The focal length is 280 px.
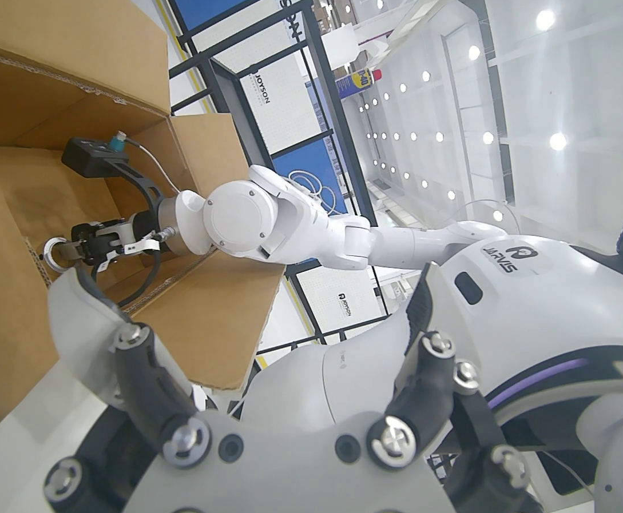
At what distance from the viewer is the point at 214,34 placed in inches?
101.41

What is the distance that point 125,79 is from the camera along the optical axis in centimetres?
30.8

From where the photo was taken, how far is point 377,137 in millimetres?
6375

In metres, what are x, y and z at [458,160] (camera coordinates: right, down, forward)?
(2.847, -1.855, 5.381)

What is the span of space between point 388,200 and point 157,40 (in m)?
6.612

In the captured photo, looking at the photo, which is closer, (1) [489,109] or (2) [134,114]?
(2) [134,114]

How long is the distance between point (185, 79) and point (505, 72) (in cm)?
456.4

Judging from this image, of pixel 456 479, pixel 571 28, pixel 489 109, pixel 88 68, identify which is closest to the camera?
pixel 456 479

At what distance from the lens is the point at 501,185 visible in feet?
16.071

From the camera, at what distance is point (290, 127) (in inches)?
118.62

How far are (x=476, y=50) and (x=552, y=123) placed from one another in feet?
5.346

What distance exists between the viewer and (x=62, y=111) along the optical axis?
291 millimetres

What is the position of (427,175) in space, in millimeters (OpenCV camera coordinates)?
(2567, -1804, 6157)

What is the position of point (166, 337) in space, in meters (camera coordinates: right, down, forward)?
(-0.123, 0.069, 0.223)

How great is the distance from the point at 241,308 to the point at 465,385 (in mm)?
247

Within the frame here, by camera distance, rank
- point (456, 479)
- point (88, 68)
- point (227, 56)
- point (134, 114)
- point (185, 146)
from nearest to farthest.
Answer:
point (456, 479), point (88, 68), point (134, 114), point (185, 146), point (227, 56)

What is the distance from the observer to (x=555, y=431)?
0.298 meters

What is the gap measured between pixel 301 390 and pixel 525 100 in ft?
17.742

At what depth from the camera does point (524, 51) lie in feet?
12.129

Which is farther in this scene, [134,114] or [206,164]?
[206,164]

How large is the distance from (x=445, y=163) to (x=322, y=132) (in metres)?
3.800

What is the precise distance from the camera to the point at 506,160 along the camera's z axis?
15.386 ft

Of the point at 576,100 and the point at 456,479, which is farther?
the point at 576,100
